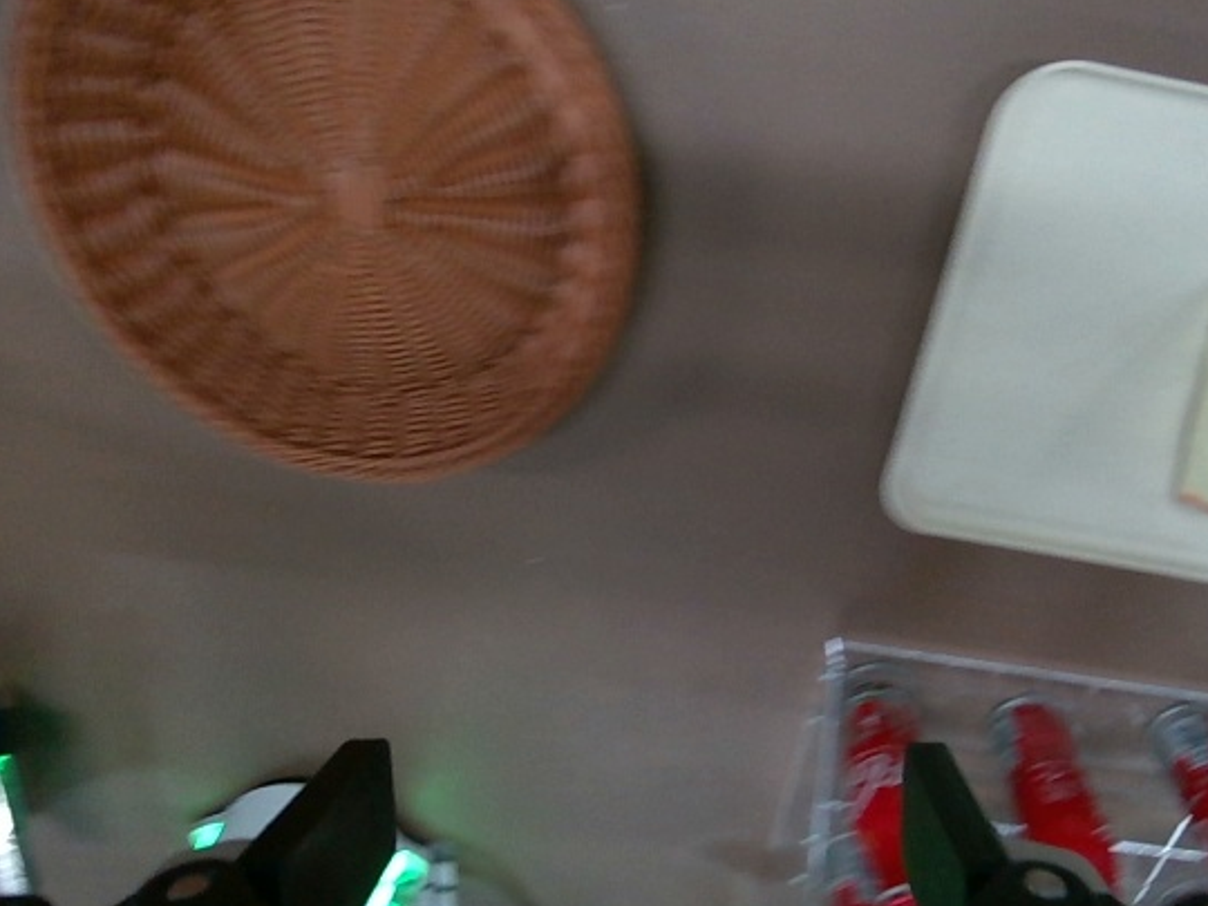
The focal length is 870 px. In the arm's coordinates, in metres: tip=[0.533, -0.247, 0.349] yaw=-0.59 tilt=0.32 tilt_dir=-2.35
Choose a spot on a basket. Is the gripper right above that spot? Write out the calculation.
Basket: pixel (327, 162)
Going straight down, the gripper lands at: (731, 278)
Error right in the image: about -0.205 m
Error up in the image: about 0.062 m
Image right, in the arm's axes = (cos(yaw), sin(yaw)) = (cos(-0.59), sin(-0.59)) = (0.831, -0.556)
Image up, in the arm's axes = (-sin(yaw), cos(yaw)) = (0.556, 0.831)
Move = error right * image right + error up * image up = -0.205 * (0.831, -0.556) + 0.062 * (0.556, 0.831) = (-0.136, 0.166) m
New position = tip + move = (0.533, -0.247) + (-0.136, 0.166) = (0.397, -0.081) m
Distance to move = sqrt((-0.136)^2 + 0.166^2) = 0.215 m
Lined up (within 0.02 m)? 0.215 >= 0.02, so no
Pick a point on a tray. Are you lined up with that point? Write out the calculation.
Tray: pixel (1124, 184)
Going straight down, the gripper lands at: (731, 278)
Error right in the image: about 0.200 m
Error up in the image: about 0.051 m
Image right, in the arm's axes = (cos(yaw), sin(yaw)) = (cos(-0.59), sin(-0.59)) = (0.831, -0.556)
Image up, in the arm's axes = (-sin(yaw), cos(yaw)) = (0.556, 0.831)
Move = error right * image right + error up * image up = 0.200 * (0.831, -0.556) + 0.051 * (0.556, 0.831) = (0.195, -0.069) m
New position = tip + move = (0.533, -0.247) + (0.195, -0.069) = (0.728, -0.316) m
Distance to move = sqrt(0.195^2 + (-0.069)^2) = 0.207 m
Lined up (within 0.02 m)? 0.207 >= 0.02, so no
